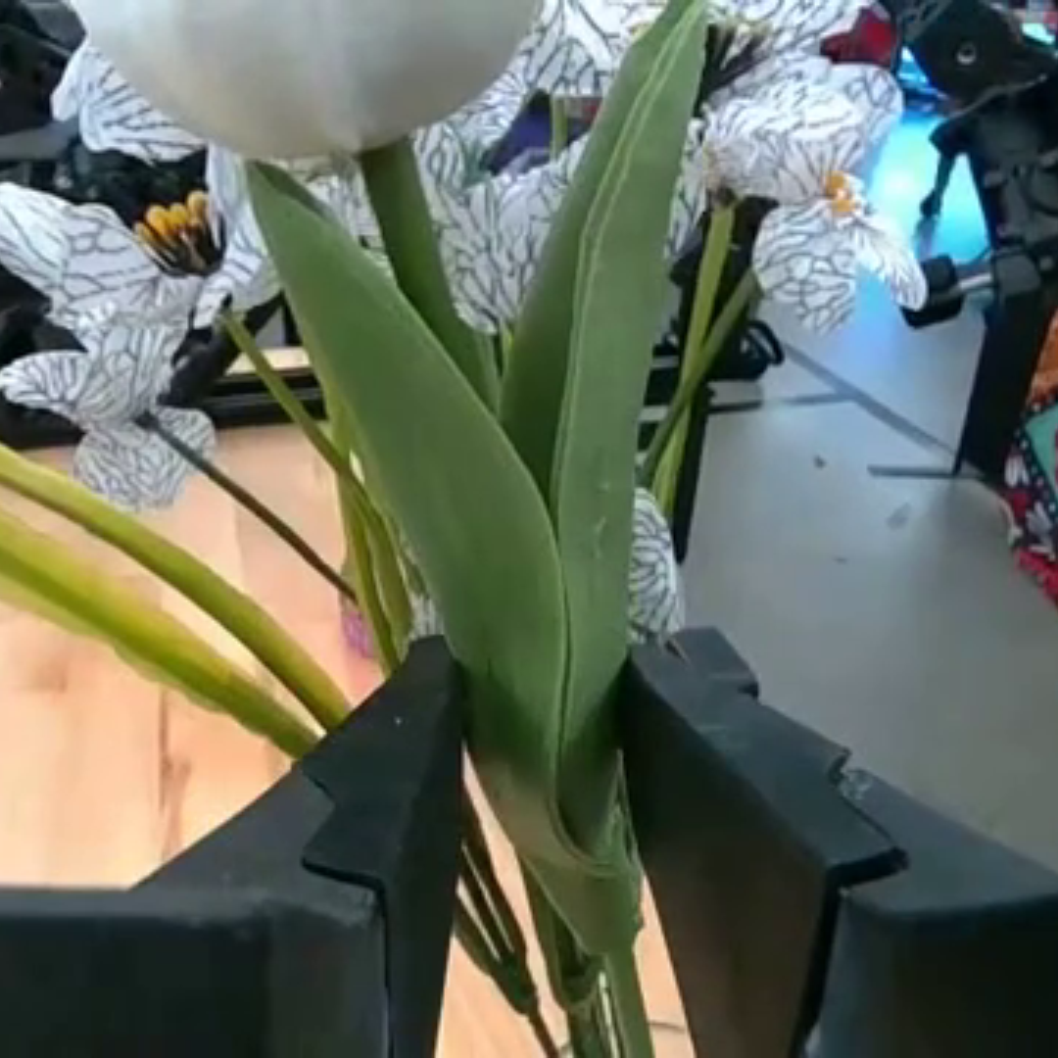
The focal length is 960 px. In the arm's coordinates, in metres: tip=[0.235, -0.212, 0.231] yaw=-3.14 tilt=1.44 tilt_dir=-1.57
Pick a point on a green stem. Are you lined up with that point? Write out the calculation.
Green stem: pixel (395, 189)
Where the gripper would land, going straight down: (539, 706)
Gap right in the picture ≈ -0.017 m
Gap up in the picture ≈ 0.007 m
Picture right, in the arm's axes = (cos(yaw), sin(yaw)) = (cos(-3.14), sin(-3.14)) = (-1.000, -0.002)
Picture up, in the arm's axes = (-sin(yaw), cos(yaw)) = (0.002, -1.000)
Move = gap right × picture right + gap up × picture up = -0.017 × (-1.000, -0.002) + 0.007 × (0.002, -1.000) = (0.017, -0.007) m
Goal = tip + move = (0.235, -0.212) + (0.017, -0.007) = (0.252, -0.219) m
Distance to move = √(0.017² + (-0.007)²) = 0.018 m
Lined up (within 0.02 m)? 0.018 < 0.02, so yes
